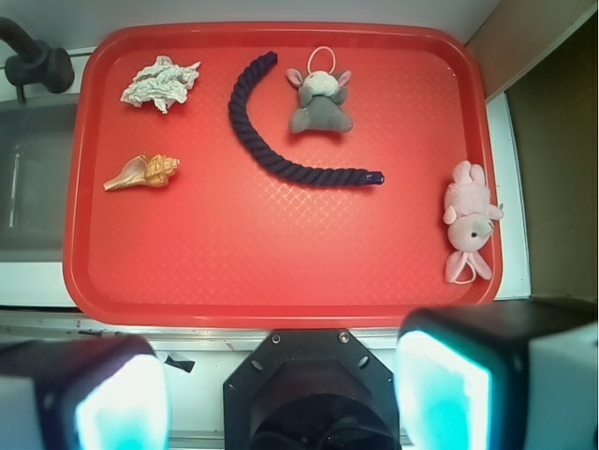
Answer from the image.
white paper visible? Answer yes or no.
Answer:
Yes
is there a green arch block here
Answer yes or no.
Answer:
No
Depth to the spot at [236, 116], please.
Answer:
Around 29.3 cm
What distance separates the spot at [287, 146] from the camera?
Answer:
Around 30.4 cm
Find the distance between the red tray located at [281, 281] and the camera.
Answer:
Around 29.0 cm
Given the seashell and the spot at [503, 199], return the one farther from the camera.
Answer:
The spot at [503, 199]
